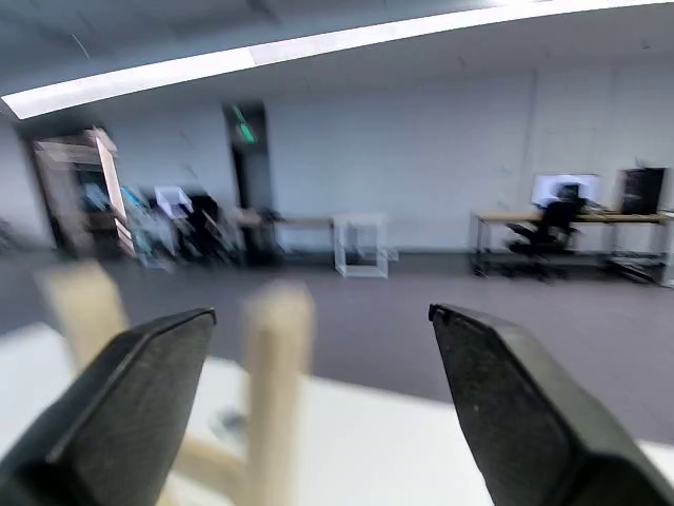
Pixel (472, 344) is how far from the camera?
approx. 76mm
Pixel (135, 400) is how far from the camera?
approx. 63mm
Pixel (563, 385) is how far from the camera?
approx. 58mm
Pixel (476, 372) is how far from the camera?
approx. 74mm
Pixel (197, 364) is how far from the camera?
approx. 90mm
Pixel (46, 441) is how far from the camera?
approx. 49mm
